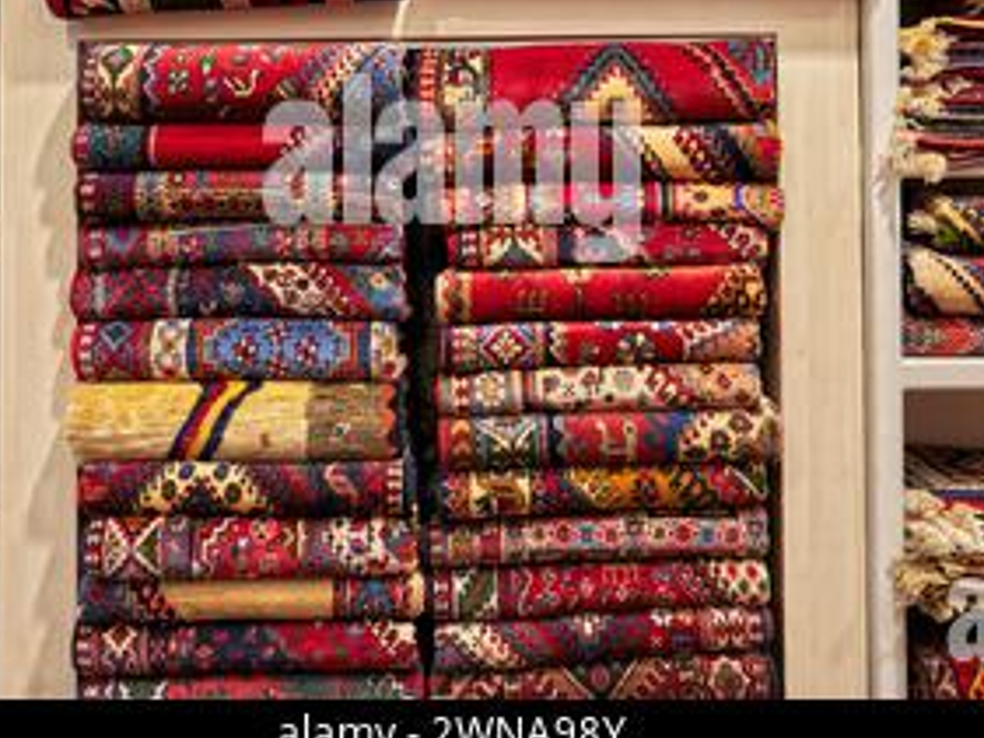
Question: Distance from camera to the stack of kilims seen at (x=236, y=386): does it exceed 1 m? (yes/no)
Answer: yes

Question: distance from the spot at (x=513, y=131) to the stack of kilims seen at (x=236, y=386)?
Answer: about 0.50 m

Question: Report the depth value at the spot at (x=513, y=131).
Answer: about 1.62 m

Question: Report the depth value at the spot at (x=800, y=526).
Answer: about 1.65 m

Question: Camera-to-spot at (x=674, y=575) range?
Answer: about 1.63 m

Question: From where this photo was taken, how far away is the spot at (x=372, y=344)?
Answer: about 1.61 m

